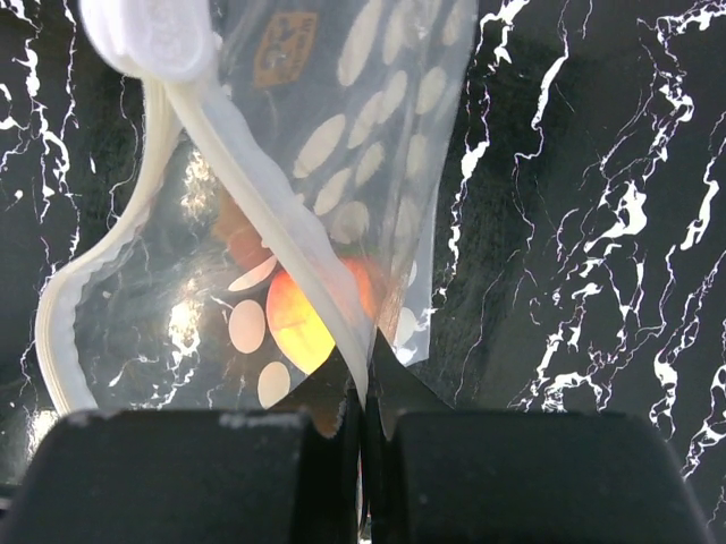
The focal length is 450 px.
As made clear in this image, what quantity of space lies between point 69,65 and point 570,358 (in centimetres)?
41.8

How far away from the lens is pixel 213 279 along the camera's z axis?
1.011 feet

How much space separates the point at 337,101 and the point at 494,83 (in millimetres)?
106

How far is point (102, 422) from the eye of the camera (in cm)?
3.4

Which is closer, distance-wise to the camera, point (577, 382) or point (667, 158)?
point (667, 158)

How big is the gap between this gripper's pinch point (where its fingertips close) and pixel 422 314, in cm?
19.8

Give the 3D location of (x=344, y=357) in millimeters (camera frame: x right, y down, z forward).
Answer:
(-6, 20, 112)

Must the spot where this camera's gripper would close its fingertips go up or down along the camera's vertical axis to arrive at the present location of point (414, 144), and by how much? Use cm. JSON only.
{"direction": "up", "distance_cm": 11.1}

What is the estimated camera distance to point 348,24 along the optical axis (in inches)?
11.08

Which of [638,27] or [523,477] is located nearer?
[523,477]

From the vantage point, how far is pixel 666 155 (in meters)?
0.311

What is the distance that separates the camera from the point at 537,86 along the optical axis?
297 millimetres

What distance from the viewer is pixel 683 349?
0.354 metres

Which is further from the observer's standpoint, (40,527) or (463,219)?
(463,219)

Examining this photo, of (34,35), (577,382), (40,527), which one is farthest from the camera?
(577,382)

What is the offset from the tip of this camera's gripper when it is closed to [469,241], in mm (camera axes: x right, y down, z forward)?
(76, -45, 177)

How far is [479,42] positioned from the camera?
0.289 meters

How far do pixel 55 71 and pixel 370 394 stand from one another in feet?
1.082

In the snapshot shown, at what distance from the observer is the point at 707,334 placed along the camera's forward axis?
0.350 meters

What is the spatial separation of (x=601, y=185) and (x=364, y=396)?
11.66 inches

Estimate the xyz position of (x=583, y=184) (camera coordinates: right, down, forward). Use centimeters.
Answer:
(15.5, -6.6, 31.6)

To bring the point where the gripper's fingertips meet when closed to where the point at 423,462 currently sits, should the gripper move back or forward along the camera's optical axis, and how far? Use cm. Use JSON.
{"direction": "back", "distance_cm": 11.7}

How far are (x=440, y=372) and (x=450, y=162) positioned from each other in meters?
0.163

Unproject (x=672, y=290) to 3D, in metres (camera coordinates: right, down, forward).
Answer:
(0.235, 0.011, 0.339)

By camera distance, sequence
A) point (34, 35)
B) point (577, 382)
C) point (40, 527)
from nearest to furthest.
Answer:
1. point (40, 527)
2. point (34, 35)
3. point (577, 382)

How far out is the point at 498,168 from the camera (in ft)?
1.023

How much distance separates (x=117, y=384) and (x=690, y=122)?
454 mm
